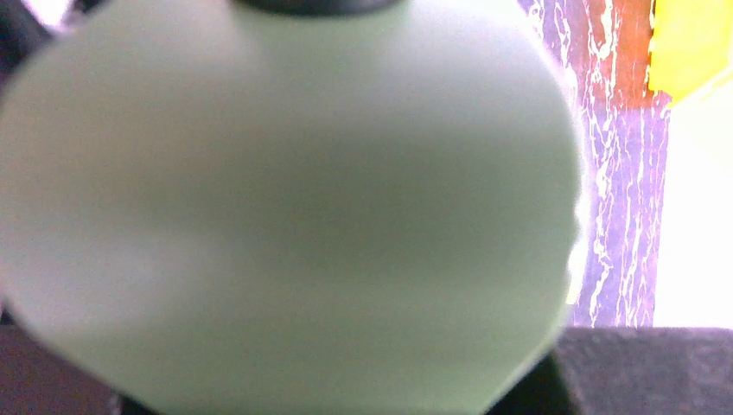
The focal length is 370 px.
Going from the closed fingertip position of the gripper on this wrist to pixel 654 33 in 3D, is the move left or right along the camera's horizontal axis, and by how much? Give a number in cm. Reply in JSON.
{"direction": "right", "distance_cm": 36.9}

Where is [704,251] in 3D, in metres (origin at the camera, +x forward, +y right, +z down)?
(0.587, 0.548, 0.064)

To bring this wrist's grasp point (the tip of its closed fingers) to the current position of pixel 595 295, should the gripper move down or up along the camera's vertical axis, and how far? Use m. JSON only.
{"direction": "down", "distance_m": 0.085}

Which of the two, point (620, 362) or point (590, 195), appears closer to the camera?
point (620, 362)

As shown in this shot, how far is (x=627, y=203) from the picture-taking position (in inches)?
19.05

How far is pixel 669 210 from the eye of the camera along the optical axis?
0.599 m

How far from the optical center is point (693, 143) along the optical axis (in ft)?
1.858

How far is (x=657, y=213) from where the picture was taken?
564mm

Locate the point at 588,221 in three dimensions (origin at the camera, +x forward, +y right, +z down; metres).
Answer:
(0.413, 0.254, 0.012)

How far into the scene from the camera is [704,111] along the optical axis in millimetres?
549

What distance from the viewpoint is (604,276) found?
0.464 meters

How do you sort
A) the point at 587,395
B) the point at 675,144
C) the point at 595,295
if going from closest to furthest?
the point at 587,395 < the point at 595,295 < the point at 675,144

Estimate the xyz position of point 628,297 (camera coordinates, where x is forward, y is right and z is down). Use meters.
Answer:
(0.530, 0.386, 0.124)

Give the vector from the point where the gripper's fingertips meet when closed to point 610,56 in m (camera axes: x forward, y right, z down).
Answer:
(0.249, 0.273, -0.184)

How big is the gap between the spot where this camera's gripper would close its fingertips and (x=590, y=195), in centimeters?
36.7

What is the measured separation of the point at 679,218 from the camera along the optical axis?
1.972 feet

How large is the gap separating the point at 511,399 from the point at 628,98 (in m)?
0.535

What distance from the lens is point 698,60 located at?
427 mm

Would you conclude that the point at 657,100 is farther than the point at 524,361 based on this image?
Yes

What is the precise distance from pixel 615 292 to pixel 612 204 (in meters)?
0.130

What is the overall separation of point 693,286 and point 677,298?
0.111 feet

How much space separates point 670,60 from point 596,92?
15.6cm

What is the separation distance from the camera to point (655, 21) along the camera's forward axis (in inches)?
17.90

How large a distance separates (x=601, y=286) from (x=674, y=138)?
11.72 inches

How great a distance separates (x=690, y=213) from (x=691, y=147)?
10.5 centimetres

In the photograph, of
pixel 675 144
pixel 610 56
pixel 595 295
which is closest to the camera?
pixel 610 56

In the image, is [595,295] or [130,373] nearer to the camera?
[130,373]
